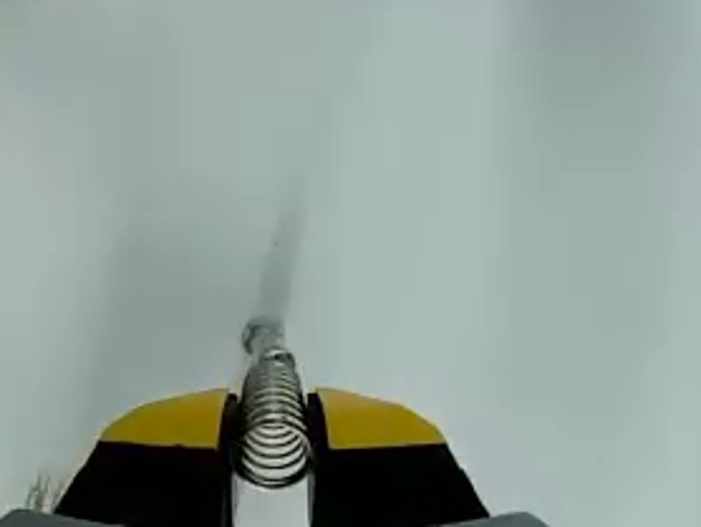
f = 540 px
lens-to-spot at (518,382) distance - 24.6 cm.
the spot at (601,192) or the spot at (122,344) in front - The spot at (122,344).
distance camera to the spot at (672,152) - 27.7 cm.
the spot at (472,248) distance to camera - 24.0 cm.
